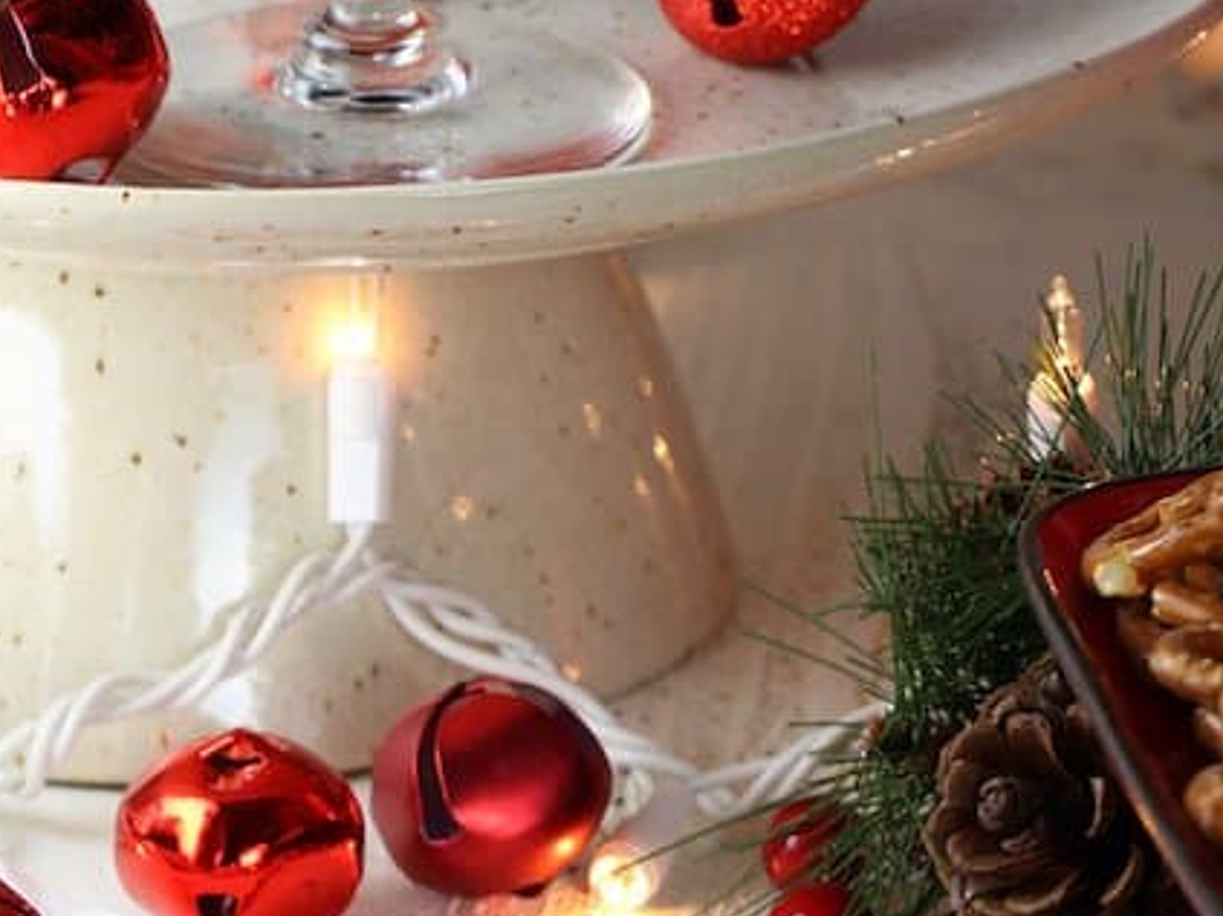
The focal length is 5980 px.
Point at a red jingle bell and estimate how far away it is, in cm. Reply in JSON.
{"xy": [241, 842], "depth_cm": 81.7}
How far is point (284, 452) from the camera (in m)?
0.881
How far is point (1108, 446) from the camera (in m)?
0.832
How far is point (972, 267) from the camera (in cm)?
113.2
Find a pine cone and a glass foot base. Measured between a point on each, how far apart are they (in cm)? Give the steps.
Pine cone: at (1039, 833), depth ≈ 78.4 cm
Glass foot base: at (380, 143), depth ≈ 84.5 cm
Gap in the image plane ≈ 12.3 cm
Depth gap = 84.5 − 78.4 = 6.1 cm
Total distance = √(gap in the image plane² + depth gap²) = √(12.3² + 6.1²) = 13.7 cm
